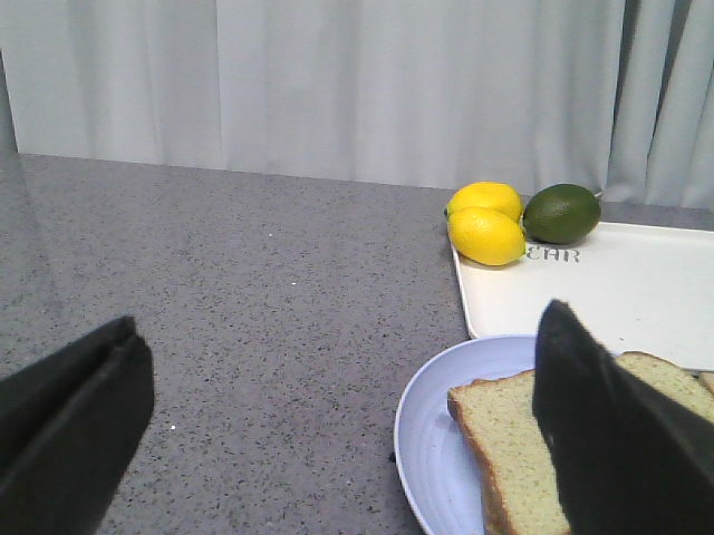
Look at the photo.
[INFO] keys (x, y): not in the image
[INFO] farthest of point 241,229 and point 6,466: point 241,229
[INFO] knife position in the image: can't see any knife
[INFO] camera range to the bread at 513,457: 0.325 m
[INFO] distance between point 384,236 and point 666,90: 0.403 m
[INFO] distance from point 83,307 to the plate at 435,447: 0.315 m
